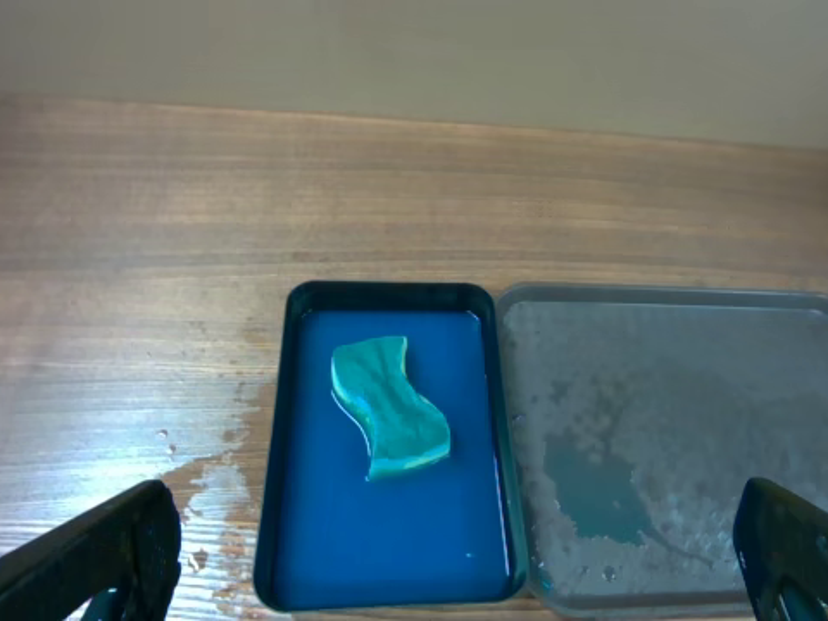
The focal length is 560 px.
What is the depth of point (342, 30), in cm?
62.0
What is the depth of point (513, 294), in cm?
56.0
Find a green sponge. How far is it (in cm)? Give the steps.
Location: (401, 421)
Edges: (362, 342), (415, 468)
Size in pixels = sqrt((415 - 362)^2 + (468 - 342)^2) = 137 px
True size: about 11.6 cm
Distance from the camera = focal length * true size / size in pixels = 560 * 11.6 / 137 = 47.4 cm
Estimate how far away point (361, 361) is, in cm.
47.4
